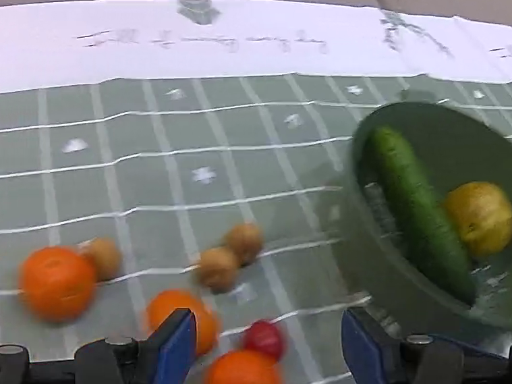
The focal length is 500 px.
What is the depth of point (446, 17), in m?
0.700
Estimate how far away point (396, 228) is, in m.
0.394
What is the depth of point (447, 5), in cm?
74.5
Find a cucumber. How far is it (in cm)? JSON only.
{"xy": [436, 252], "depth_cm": 34.7}
